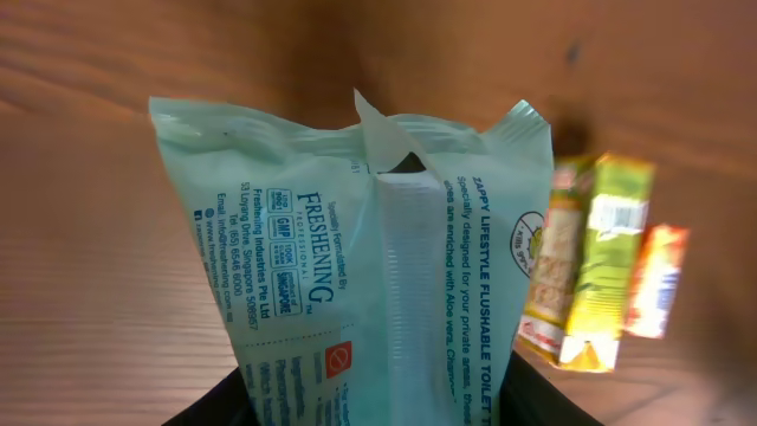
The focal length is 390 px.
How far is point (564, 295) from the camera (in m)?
0.235
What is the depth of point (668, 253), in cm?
24.8
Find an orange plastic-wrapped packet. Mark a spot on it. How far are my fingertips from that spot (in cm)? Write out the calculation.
Where the fingertips would meet: at (377, 349), depth ~ 9.5 cm
Orange plastic-wrapped packet: at (660, 255), depth ~ 24.7 cm
Ahead = object depth - fingertip depth = 24.7 - 9.5 = 15.2 cm
Right of the fingertips ~ 18.2 cm
Down from the fingertips ~ -0.6 cm
Distance = sqrt(ahead**2 + right**2 + down**2) = sqrt(15.2**2 + 18.2**2 + (-0.6)**2) = 23.7 cm
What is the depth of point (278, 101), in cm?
23.2
